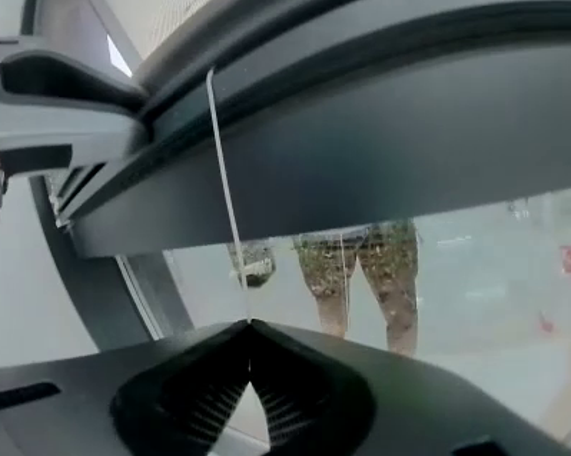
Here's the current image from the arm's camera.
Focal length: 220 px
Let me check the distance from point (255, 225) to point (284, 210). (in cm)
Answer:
Approximately 2.0cm.
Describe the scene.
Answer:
A tilted close-up view shows wide, dark grey panels crossing the frame, with a thin pale line running down to a black gripper at the bottom. Behind them is a pale, glossy surface with a blurry patterned shape that looks like a pair of legs. A few small red marks are visible at the right.
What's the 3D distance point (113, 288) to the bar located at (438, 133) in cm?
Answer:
Approximately 51.1cm.
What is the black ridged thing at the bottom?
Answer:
The gripper's fingers
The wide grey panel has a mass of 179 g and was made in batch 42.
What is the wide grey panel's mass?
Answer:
179 g
